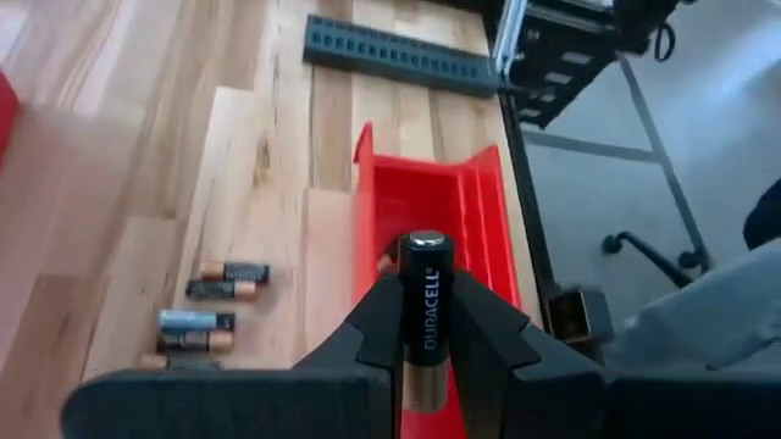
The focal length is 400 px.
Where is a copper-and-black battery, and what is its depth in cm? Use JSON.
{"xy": [427, 251], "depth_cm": 9.1}
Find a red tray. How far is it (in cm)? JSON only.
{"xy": [416, 195], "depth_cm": 36.4}
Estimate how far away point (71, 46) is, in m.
0.35
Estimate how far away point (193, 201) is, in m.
0.32
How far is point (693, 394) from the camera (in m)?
0.04
